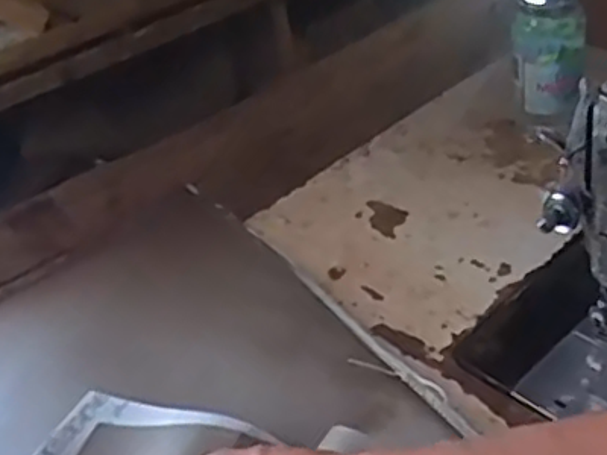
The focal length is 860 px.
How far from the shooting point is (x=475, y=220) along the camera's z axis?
711 millimetres

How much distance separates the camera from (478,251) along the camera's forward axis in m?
0.677

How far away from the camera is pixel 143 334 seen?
0.609 meters

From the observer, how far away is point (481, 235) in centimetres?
69.2

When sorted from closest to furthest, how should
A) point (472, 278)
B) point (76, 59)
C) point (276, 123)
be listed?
point (472, 278)
point (76, 59)
point (276, 123)

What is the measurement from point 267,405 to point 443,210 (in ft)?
0.920

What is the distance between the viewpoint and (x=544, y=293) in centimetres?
62.6

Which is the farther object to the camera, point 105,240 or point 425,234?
point 105,240

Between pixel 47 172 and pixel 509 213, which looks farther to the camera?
pixel 47 172

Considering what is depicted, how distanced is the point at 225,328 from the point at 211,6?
36.6 centimetres

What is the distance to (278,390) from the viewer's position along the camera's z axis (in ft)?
1.755

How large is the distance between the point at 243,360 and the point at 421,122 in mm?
366

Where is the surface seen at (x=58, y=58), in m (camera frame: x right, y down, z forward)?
(-0.202, -0.141, 0.742)

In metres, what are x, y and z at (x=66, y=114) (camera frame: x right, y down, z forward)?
(-0.220, -0.106, 0.835)

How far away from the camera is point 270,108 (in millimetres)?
1029

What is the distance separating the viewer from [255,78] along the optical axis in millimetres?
948

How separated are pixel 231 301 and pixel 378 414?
0.165 metres

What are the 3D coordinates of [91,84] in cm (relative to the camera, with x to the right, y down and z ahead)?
(-19.6, -13.5, 83.4)

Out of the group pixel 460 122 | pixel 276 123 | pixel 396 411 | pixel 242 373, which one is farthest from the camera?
pixel 276 123

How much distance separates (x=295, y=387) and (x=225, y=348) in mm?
63

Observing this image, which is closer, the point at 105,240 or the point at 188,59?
the point at 105,240

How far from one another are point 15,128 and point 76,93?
62 mm

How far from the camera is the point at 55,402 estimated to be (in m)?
0.556
